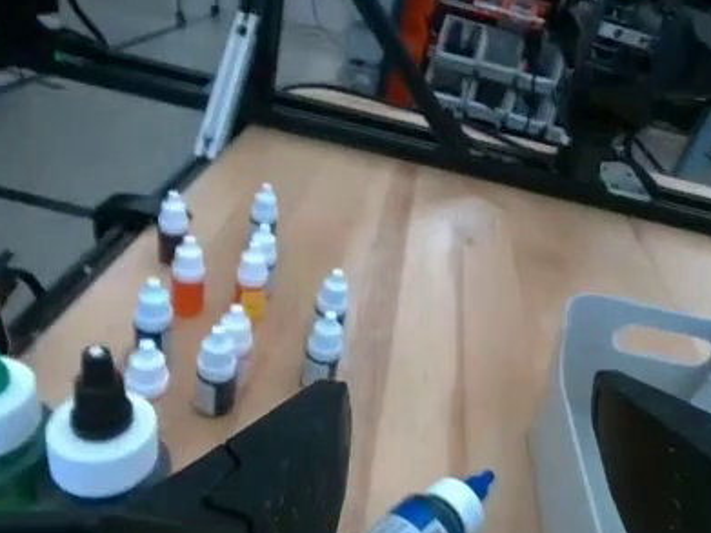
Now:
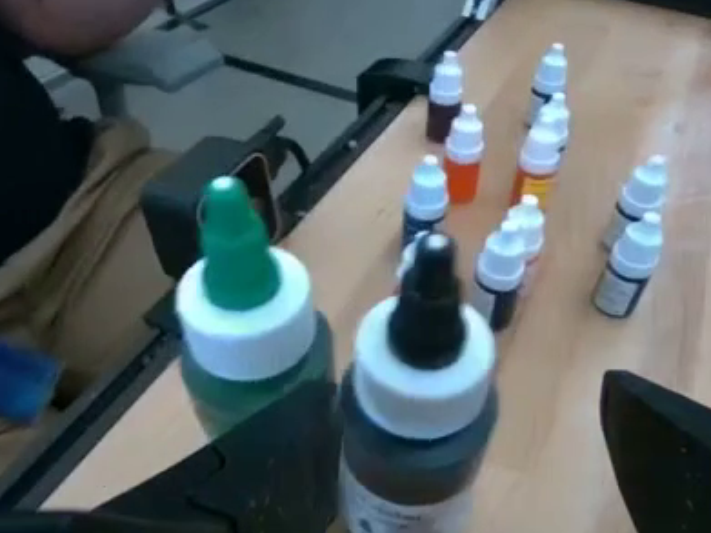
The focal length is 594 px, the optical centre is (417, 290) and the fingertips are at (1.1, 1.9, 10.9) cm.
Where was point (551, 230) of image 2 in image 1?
[266, 332]
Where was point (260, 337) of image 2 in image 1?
out of view
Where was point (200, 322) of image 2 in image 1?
out of view
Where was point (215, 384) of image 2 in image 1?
out of view
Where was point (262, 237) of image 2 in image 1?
out of view
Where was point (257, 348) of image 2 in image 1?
out of view
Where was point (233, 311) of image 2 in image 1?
out of view
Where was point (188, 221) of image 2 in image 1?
out of view
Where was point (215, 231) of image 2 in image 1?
out of view
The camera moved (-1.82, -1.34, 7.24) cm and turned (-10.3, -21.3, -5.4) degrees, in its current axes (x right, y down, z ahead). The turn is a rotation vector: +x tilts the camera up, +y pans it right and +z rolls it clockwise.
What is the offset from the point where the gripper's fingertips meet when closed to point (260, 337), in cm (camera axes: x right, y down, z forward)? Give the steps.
Same point in image 1: out of view, so can't triangulate
Estimated depth ≈ 11.5 cm
Right of the camera = (x - centre x) · depth / focal length = (260 - 417) · 11.5 / 594 = -3.0 cm
Down from the camera = (y - centre y) · depth / focal length = (337 - 290) · 11.5 / 594 = 0.9 cm
From the fingertips = (right, down, depth) - fingertips = (-3.0, 0.9, 11.5) - (1.1, 1.9, 10.9) = (-4.1, -1.0, 0.6) cm
Is that point where the fingertips would close? maybe
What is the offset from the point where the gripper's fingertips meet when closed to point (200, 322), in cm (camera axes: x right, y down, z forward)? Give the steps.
Same point in image 1: out of view, so can't triangulate
Estimated depth ≈ 11.5 cm
Right of the camera = (x - centre x) · depth / focal length = (200 - 417) · 11.5 / 594 = -4.2 cm
Down from the camera = (y - centre y) · depth / focal length = (322 - 290) · 11.5 / 594 = 0.6 cm
From the fingertips = (right, down, depth) - fingertips = (-4.2, 0.6, 11.5) - (1.1, 1.9, 10.9) = (-5.3, -1.3, 0.6) cm
Is that point where the fingertips would close? no
